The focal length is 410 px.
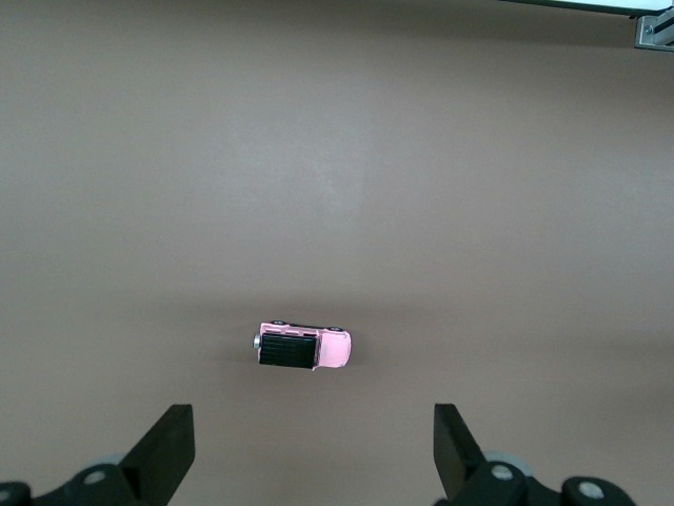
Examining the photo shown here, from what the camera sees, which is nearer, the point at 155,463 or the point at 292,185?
the point at 155,463

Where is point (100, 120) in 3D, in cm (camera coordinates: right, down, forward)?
(-32.1, -18.3, 54.3)

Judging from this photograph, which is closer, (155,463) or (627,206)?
(155,463)

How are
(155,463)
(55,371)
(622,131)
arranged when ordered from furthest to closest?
(622,131) → (55,371) → (155,463)

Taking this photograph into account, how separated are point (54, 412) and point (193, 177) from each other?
0.38m

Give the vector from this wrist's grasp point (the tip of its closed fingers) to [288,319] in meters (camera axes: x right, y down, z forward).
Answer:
(-0.064, 0.027, 0.419)

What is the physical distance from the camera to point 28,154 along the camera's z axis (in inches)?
21.19

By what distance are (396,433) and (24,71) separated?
0.71 m

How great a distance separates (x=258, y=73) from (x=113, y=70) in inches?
7.55

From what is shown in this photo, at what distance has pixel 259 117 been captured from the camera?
1.835 ft

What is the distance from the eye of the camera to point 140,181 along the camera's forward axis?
55.2 cm

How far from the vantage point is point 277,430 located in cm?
59.3

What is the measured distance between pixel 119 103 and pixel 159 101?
0.05 m

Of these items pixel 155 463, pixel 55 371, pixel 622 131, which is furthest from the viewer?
pixel 622 131

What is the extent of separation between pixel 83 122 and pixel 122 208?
0.12 meters

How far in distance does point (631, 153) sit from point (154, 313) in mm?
736

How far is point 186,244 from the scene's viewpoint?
56.4cm

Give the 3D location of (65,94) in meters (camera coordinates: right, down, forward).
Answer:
(-0.364, -0.217, 0.537)

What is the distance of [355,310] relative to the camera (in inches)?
23.25

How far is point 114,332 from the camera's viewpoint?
564 mm

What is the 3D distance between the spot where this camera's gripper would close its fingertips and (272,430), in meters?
0.48

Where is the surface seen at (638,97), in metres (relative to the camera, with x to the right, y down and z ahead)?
(0.445, -0.238, 0.603)

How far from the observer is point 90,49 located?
53.5cm

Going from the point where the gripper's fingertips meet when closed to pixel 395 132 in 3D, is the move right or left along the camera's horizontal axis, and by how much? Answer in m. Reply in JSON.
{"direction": "right", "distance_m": 0.088}

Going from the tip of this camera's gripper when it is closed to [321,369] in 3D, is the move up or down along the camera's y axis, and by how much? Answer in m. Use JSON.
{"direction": "down", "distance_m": 0.100}

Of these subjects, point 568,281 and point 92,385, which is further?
point 568,281

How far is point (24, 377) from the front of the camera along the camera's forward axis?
0.56m
